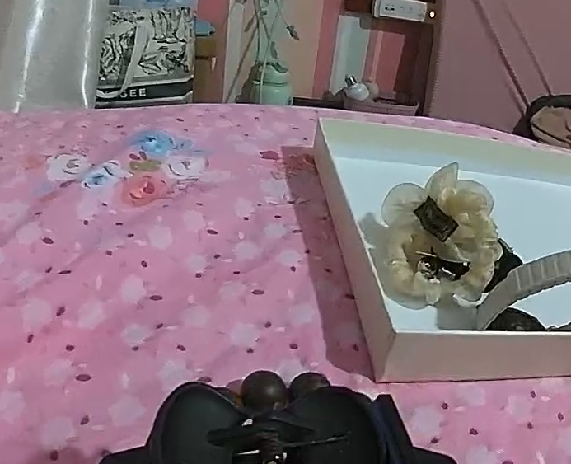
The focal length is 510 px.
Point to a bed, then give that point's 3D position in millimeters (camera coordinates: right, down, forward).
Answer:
[30,297], at (-120, 29, 218)

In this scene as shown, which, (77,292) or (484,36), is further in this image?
(484,36)

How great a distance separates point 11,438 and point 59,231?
0.138 metres

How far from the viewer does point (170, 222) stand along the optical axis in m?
0.305

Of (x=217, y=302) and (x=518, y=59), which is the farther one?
(x=518, y=59)

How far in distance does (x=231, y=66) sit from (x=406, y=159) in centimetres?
99.8

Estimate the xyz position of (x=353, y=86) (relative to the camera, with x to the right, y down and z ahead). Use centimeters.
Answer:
(17.8, -38.8, 130.5)

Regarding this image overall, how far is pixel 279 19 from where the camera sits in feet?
4.113

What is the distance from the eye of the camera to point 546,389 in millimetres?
227

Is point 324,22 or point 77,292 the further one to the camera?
point 324,22

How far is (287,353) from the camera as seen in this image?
23.1cm

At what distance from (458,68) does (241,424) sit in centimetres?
131.6

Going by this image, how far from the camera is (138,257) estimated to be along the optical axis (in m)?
0.271

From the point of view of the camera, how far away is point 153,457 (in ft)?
0.277

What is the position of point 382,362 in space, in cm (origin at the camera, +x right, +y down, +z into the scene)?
(4.3, 5.7, 21.7)

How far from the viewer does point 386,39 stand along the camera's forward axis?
1311 mm

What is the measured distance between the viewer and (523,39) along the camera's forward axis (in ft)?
4.019

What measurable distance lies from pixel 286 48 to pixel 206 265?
114.1 cm

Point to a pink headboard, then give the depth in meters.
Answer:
[565,34], 1.235 meters
